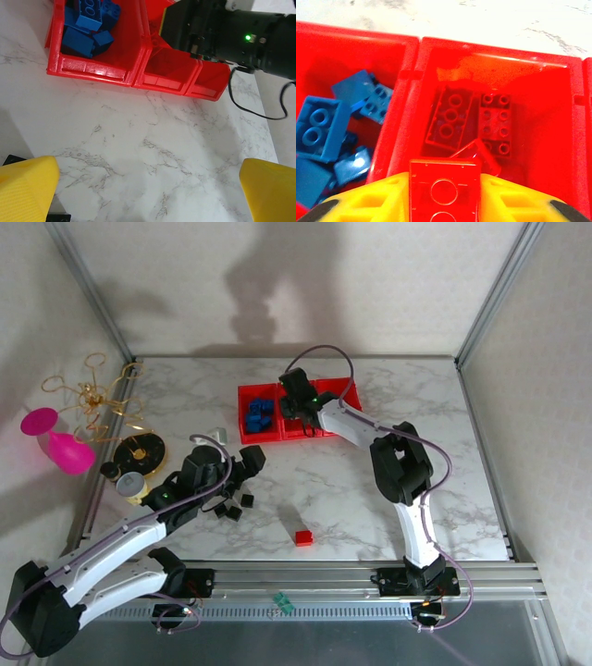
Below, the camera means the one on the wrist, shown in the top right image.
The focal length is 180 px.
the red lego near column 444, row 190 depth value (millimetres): 80
